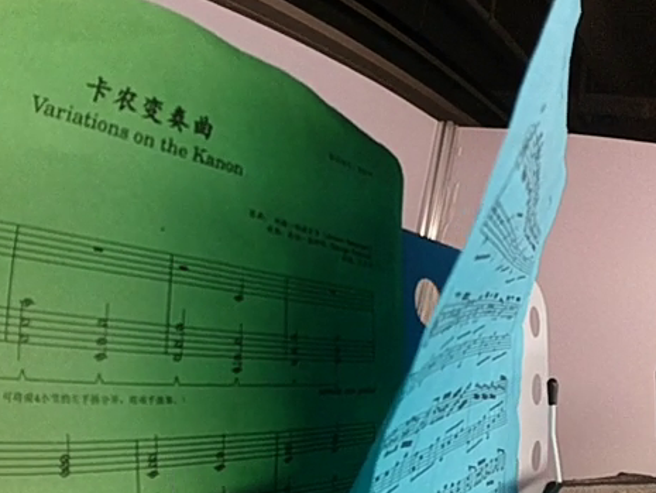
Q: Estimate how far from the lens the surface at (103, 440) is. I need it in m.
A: 0.091
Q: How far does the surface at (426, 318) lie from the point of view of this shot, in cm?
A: 18.5
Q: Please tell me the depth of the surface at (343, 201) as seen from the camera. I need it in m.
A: 0.158
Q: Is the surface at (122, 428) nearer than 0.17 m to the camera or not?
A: Yes.
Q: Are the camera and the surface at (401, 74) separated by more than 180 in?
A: No.
